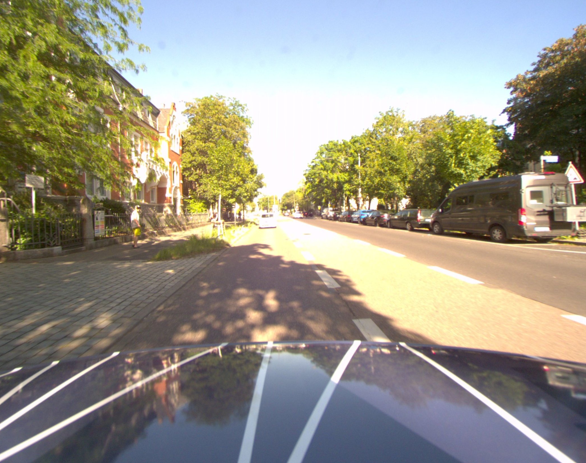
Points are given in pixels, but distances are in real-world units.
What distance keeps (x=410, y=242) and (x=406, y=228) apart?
798 cm

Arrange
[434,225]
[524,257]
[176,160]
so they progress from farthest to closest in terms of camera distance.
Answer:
[176,160]
[434,225]
[524,257]

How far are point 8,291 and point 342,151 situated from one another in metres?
44.0

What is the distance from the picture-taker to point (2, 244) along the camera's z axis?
6.86m

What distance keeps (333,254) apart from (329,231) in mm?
8477

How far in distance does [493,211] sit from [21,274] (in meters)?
16.1

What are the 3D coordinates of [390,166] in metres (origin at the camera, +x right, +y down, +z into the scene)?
(9.04, -6.21, 24.83)

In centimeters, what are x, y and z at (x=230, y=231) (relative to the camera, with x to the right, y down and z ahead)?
(-430, -1, 1682)

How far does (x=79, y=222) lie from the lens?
8.74m

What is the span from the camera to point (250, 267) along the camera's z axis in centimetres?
776

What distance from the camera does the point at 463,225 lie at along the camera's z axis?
1311 centimetres

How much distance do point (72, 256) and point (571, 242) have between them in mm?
18163

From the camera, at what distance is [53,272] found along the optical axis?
20.8 feet

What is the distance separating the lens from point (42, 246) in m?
7.35

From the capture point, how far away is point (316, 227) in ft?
69.2

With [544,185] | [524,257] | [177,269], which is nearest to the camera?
[177,269]

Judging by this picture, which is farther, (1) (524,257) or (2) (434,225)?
(2) (434,225)

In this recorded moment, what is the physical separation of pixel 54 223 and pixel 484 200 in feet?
54.1

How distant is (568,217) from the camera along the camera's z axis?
972 centimetres

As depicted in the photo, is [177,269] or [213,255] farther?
[213,255]

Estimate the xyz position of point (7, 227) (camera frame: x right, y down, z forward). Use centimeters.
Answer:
(-891, -10, 720)

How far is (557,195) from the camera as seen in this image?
1044 centimetres

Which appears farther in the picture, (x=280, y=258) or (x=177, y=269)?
(x=280, y=258)
